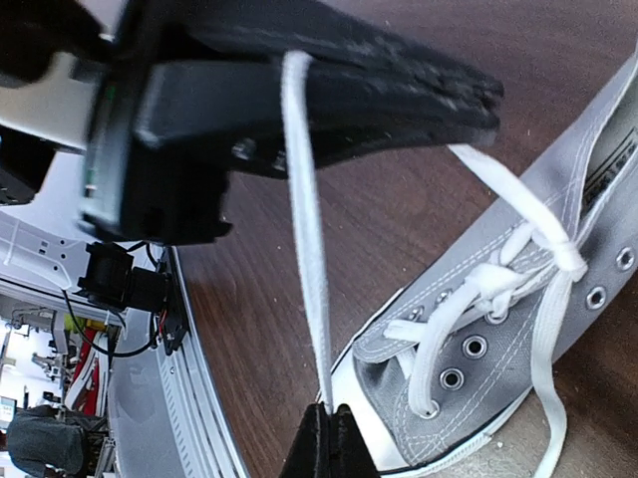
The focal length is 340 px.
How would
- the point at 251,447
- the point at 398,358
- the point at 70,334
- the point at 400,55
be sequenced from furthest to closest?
the point at 70,334, the point at 251,447, the point at 398,358, the point at 400,55

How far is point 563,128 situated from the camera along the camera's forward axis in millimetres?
148

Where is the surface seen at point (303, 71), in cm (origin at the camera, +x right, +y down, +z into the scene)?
(-0.4, -3.3, 6.1)

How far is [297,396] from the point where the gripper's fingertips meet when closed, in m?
0.160

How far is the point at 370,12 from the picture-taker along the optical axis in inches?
12.68

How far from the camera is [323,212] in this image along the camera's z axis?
0.909 feet

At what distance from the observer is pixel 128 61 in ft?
0.225

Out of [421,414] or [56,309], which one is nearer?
[421,414]

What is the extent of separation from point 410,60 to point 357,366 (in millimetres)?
137

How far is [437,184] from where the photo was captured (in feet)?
0.668

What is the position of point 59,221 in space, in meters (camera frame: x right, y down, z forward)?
(-0.537, -0.031, 0.541)

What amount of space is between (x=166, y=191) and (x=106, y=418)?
98.2 cm

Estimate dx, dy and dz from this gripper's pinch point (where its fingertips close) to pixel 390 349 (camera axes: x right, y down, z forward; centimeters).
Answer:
(2.7, -0.6, 4.6)

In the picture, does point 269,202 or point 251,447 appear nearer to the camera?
point 251,447

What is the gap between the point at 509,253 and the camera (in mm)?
96

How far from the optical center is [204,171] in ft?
0.326

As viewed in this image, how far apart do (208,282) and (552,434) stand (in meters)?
0.381

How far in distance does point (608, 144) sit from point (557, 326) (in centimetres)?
9.4

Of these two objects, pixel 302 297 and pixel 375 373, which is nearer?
pixel 375 373

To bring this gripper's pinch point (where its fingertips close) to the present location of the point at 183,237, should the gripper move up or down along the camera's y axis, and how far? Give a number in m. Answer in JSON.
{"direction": "up", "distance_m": 0.054}

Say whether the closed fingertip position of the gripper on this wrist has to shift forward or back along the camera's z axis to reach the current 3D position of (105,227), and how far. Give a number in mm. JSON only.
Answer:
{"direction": "back", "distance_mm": 17}

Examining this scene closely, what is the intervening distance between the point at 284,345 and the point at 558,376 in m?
0.202

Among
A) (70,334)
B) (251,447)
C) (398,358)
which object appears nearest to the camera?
(398,358)

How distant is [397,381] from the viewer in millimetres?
134

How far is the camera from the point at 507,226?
4.49 inches

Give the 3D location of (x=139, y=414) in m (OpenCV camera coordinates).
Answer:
(-0.329, 0.318, 0.483)

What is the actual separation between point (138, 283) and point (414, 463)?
43.7cm
